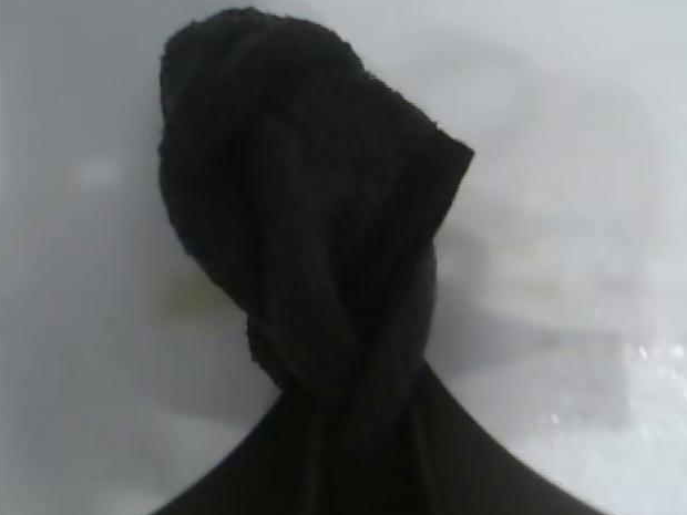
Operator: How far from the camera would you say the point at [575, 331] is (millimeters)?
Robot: 131
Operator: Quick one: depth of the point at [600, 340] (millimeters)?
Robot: 130
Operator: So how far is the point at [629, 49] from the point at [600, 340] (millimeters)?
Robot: 66
